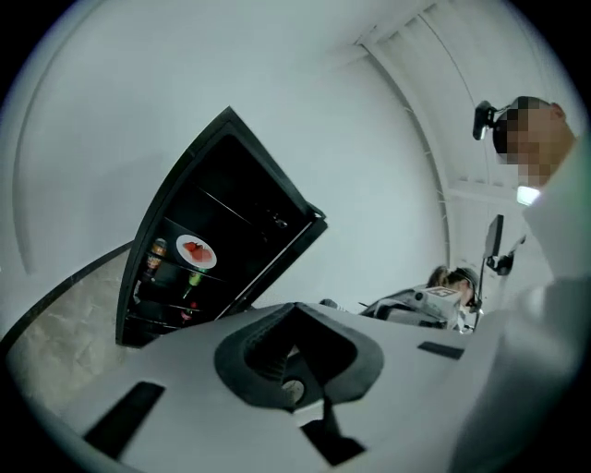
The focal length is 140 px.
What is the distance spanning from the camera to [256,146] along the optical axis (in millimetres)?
257

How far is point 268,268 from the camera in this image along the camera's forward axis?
45.8 centimetres

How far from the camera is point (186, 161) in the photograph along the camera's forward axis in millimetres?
208

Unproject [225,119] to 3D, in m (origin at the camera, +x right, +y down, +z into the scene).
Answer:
(-0.130, -0.218, 0.199)

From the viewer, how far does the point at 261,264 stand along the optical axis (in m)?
0.472

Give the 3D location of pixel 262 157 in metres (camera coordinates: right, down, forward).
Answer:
(-0.071, -0.172, 0.276)

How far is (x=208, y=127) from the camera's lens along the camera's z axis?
0.192 metres

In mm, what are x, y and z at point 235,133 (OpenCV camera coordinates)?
(-118, -200, 222)

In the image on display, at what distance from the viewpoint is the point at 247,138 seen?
0.239 metres

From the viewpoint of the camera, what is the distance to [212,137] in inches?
8.13

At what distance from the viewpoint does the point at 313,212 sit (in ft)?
1.442

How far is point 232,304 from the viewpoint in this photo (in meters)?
0.479
